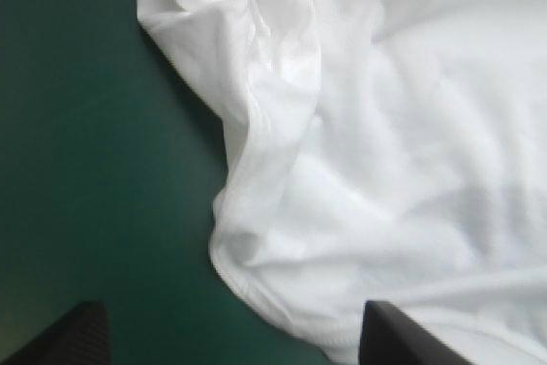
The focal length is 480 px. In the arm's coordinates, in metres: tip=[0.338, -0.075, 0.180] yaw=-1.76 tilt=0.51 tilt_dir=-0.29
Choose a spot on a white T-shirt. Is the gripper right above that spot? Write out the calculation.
White T-shirt: at (384, 121)
Going straight down, the gripper lands at: (224, 308)
Offset right in the picture ≈ 0.079 m
Offset up in the picture ≈ 0.087 m
Picture right, in the arm's axes = (cos(yaw), sin(yaw)) = (cos(-1.76), sin(-1.76)) = (-0.188, -0.982)
Picture up, in the arm's axes = (-sin(yaw), cos(yaw)) = (0.982, -0.188)
Move = offset right · picture right + offset up · picture up = 0.079 · (-0.188, -0.982) + 0.087 · (0.982, -0.188) = (0.071, -0.094) m
Target = tip + move = (0.338, -0.075) + (0.071, -0.094) = (0.409, -0.169) m
Distance to move = √(0.071² + (-0.094)²) = 0.118 m
Lined up (within 0.02 m)? 0.118 ≥ 0.02, so no
